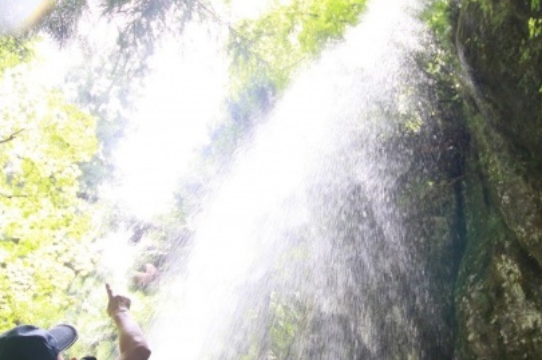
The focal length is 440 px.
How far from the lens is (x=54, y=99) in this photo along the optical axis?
11825 millimetres

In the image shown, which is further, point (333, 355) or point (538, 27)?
point (333, 355)

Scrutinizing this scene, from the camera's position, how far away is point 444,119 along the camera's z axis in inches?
298

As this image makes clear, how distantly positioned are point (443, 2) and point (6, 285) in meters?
11.2

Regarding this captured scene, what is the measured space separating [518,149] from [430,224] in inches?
111

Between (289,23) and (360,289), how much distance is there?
545 centimetres

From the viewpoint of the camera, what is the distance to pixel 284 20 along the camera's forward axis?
8992 mm

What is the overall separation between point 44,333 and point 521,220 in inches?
182

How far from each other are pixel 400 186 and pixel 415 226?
0.86 m

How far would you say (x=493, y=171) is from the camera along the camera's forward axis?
5419 millimetres

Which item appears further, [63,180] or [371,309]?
[63,180]

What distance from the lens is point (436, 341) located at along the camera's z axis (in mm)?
6393

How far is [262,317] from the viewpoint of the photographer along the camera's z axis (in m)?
12.3

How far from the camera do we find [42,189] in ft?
37.2

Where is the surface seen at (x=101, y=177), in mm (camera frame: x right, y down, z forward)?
(-5149, -62, 14233)

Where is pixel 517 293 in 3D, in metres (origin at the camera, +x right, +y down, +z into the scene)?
(2.94, 1.36, 4.88)

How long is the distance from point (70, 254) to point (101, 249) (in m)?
3.13

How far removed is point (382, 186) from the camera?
330 inches

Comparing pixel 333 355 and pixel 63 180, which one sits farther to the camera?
pixel 63 180

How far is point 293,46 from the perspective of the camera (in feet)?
29.5

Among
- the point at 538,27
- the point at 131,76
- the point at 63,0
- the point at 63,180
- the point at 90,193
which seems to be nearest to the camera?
the point at 538,27

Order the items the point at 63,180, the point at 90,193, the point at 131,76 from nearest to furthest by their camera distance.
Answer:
the point at 131,76 < the point at 63,180 < the point at 90,193

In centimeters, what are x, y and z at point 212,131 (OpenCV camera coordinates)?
(-157, -132, 1243)
